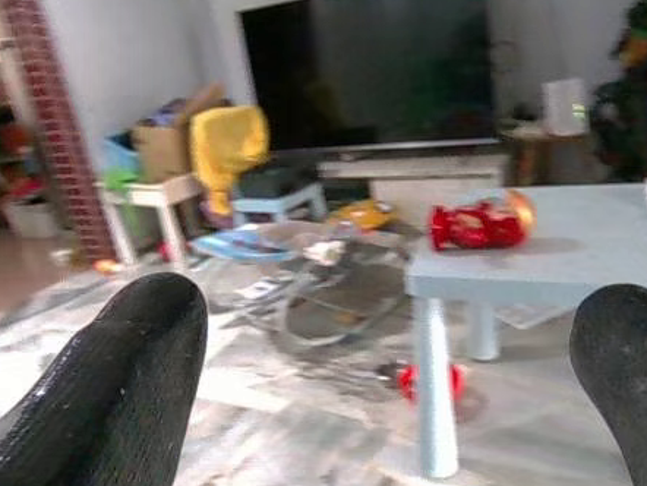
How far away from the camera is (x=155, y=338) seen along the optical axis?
0.079 m

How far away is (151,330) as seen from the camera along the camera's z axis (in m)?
0.080

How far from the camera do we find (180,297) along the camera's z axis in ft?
0.306

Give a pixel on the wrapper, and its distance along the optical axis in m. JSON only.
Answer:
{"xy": [480, 220], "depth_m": 1.039}

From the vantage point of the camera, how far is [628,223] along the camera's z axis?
3.454 ft

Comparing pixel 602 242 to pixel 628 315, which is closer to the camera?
pixel 628 315

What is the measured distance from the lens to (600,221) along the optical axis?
1.083 m

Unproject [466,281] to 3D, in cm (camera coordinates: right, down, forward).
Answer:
(23.8, 6.5, 97.9)

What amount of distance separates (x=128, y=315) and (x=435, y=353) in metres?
1.029

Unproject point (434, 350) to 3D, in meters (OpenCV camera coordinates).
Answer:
(0.200, 0.196, 1.064)

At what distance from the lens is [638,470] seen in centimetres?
8.1

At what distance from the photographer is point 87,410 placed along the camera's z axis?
0.209ft

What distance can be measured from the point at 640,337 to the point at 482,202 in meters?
1.011

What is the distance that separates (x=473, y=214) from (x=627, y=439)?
0.993 m

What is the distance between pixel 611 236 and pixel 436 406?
0.443 meters

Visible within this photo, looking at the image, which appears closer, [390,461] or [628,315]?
[628,315]

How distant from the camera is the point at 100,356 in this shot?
0.072 metres
